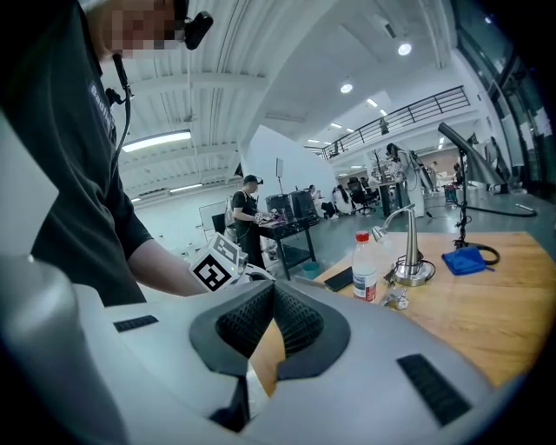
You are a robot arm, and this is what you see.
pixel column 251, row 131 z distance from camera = 2.35 meters
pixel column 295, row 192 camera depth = 3.44 meters
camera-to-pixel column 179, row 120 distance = 1.58 meters
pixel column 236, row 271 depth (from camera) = 0.20 meters
